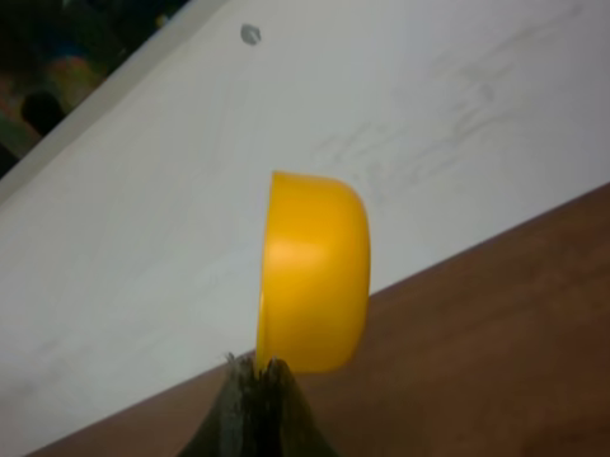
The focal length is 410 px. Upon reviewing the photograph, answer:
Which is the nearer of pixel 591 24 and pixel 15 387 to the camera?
pixel 591 24

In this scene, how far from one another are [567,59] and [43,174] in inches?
21.99

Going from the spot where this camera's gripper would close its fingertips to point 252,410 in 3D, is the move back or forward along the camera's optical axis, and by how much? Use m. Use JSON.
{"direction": "back", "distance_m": 0.019}

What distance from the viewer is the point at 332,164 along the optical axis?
0.45 m

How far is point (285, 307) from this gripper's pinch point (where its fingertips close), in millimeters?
18

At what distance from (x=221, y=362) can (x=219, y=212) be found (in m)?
0.26

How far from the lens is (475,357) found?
1.299 feet

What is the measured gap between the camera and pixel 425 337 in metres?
0.45

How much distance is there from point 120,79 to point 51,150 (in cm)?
12.3

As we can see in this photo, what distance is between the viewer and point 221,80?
0.41 meters

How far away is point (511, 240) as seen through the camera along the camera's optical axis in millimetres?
480

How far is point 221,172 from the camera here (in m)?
0.46

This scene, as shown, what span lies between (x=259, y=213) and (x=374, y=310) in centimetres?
18.5

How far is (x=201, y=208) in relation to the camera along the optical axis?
1.573ft

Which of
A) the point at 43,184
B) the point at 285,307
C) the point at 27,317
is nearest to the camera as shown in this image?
the point at 285,307

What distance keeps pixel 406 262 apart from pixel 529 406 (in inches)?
8.32

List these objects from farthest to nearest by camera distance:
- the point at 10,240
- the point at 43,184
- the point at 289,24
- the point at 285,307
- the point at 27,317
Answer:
the point at 27,317 > the point at 10,240 > the point at 43,184 > the point at 289,24 > the point at 285,307

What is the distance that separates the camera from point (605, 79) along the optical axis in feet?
1.35

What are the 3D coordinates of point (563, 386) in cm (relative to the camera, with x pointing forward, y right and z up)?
(33.7, 19.9, -12.3)

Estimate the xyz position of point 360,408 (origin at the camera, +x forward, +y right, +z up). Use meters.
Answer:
(0.423, 0.055, -0.182)

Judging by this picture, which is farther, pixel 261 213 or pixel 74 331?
pixel 74 331

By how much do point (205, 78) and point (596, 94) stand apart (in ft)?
1.24

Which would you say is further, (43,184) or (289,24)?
(43,184)

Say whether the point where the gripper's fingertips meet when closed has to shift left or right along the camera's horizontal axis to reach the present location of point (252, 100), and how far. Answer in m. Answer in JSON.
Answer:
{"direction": "left", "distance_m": 0.045}

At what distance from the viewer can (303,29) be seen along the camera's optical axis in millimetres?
384

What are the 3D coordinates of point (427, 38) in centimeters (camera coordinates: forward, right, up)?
(39.0, 11.2, 17.5)

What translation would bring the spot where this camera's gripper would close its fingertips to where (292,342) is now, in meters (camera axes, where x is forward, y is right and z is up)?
(0.013, 0.006, 0.005)
